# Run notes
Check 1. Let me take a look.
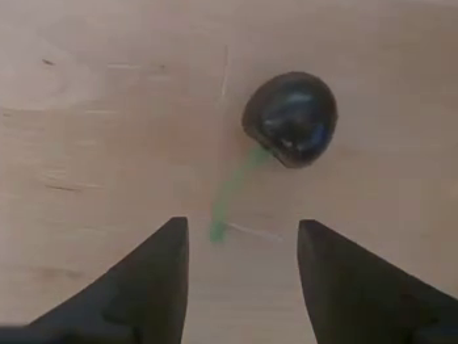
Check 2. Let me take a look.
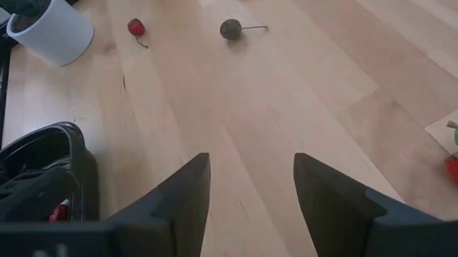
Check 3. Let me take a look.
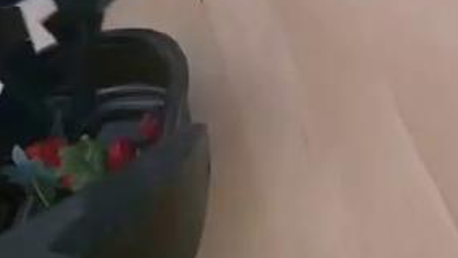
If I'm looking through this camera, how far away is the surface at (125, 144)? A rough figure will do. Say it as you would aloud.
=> Thirty-six centimetres
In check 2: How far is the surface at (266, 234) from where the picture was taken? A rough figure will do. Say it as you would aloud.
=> Twenty-two centimetres
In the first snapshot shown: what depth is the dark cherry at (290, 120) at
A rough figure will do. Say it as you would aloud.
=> Twelve centimetres
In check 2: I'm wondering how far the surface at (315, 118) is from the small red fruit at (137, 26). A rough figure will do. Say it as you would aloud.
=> Twenty-nine centimetres
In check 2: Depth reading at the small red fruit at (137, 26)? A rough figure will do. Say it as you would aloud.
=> Thirty-eight centimetres
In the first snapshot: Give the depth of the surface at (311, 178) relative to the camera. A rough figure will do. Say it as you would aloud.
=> Fourteen centimetres
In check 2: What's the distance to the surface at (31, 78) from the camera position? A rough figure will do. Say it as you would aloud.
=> Forty-six centimetres
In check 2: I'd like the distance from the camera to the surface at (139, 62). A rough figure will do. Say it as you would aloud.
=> Thirty-seven centimetres
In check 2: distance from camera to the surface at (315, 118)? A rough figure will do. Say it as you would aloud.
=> Twenty-four centimetres
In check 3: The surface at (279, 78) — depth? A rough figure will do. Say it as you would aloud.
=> Thirty-five centimetres
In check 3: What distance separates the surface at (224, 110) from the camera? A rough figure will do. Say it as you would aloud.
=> Thirty-six centimetres
